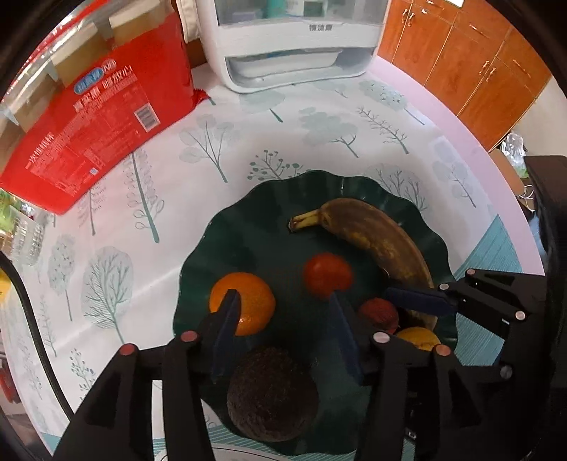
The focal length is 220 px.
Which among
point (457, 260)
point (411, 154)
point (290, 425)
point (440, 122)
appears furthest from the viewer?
point (440, 122)

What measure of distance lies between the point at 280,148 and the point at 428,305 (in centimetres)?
20.3

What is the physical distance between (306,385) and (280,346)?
0.158 ft

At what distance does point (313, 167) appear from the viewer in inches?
8.39

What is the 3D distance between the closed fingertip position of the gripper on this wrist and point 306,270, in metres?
0.03

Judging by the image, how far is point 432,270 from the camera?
0.520 ft

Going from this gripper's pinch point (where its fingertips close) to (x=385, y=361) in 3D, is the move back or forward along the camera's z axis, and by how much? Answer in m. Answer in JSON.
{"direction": "back", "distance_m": 0.067}

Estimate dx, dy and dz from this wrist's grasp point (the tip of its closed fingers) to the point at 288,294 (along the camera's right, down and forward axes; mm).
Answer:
(5, 8, 38)

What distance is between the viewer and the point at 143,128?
0.680 ft

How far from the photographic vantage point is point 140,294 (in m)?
0.17

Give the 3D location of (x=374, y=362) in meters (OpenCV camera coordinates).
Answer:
(0.035, 0.046, 0.068)

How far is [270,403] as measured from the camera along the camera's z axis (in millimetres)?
101

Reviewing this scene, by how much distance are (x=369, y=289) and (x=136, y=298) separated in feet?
0.71

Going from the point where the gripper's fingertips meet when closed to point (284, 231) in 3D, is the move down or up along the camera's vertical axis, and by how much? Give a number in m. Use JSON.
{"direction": "up", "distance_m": 0.042}

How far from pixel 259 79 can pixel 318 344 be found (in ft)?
1.06

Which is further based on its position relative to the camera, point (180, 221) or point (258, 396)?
point (180, 221)

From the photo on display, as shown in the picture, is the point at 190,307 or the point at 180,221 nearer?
the point at 190,307

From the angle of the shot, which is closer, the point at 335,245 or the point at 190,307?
the point at 190,307

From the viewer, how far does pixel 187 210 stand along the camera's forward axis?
20.0 cm

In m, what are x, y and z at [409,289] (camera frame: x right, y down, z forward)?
(0.090, 0.034, 0.132)

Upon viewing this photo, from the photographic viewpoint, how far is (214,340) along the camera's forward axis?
7.8cm

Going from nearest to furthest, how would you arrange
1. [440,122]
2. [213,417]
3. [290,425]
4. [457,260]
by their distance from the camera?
[290,425] < [213,417] < [457,260] < [440,122]

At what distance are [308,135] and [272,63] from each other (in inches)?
4.91

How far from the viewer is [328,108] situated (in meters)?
0.24

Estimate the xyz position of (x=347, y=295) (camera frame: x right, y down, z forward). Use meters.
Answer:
(0.053, 0.045, 0.168)

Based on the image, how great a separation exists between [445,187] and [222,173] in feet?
0.87

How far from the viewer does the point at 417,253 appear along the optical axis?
0.15 metres
